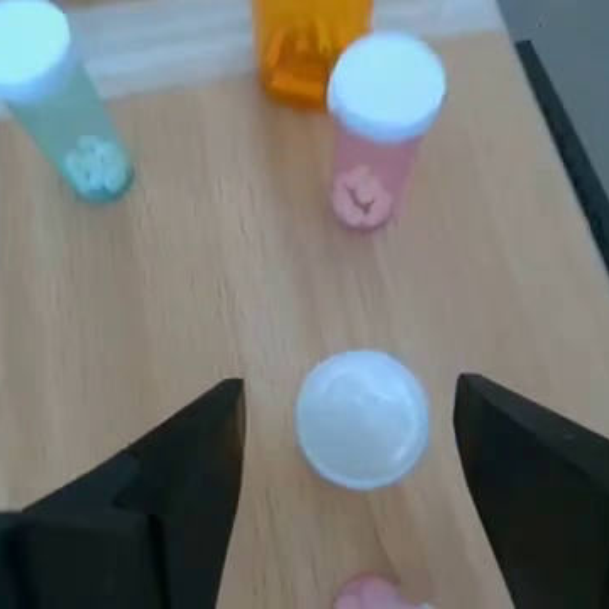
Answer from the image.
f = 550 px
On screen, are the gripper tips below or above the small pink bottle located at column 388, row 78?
below
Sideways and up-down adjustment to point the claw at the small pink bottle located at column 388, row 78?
right: 0.010 m, up: 0.061 m
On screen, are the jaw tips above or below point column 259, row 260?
below
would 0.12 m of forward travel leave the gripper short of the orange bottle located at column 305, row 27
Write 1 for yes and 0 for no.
0
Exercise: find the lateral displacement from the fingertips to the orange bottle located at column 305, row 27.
left: 0.009 m
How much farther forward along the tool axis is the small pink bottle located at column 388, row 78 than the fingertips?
about 0.039 m
